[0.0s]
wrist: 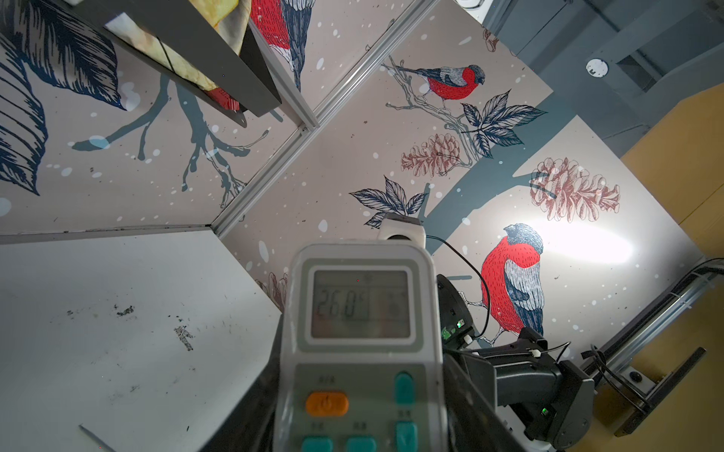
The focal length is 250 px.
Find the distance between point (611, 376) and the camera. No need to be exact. Around 26 inches
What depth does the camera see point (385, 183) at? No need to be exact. Around 29 inches
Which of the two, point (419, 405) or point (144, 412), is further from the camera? Point (144, 412)
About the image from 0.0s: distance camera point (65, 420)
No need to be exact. Around 10 inches
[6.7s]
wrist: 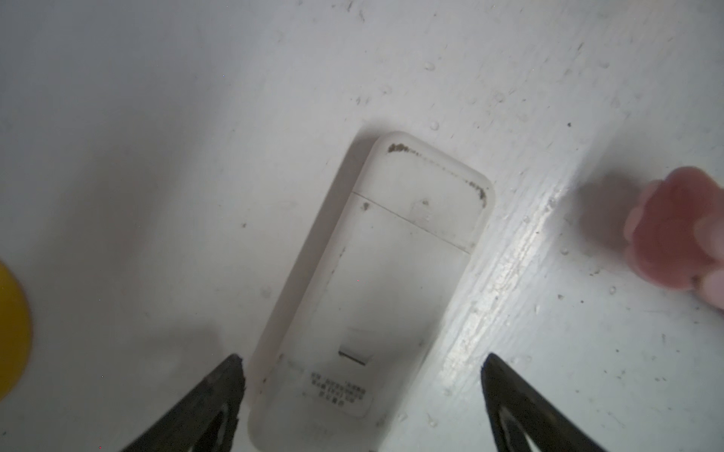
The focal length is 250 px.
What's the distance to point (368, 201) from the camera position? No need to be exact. Around 4 inches
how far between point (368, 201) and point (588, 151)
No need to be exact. Around 4 inches
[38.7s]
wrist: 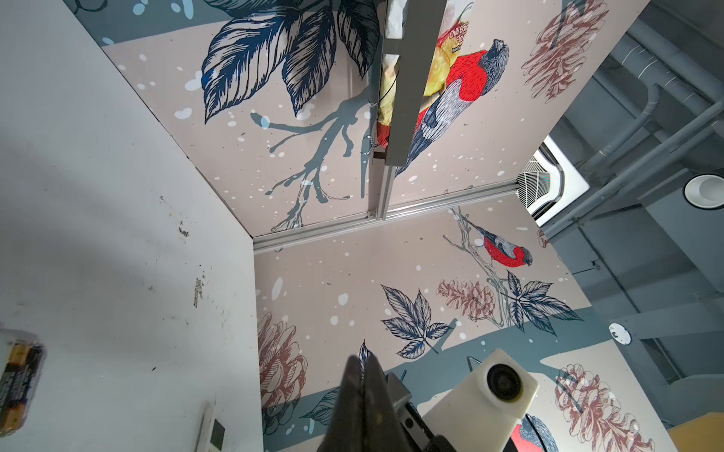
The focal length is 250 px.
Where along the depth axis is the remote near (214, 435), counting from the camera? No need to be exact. Around 14 inches
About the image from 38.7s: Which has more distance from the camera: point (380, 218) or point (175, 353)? Point (380, 218)
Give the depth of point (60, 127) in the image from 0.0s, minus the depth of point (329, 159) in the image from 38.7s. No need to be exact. -12 inches
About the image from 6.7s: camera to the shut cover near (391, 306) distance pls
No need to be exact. Around 4 inches
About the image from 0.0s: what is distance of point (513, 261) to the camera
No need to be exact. Around 28 inches
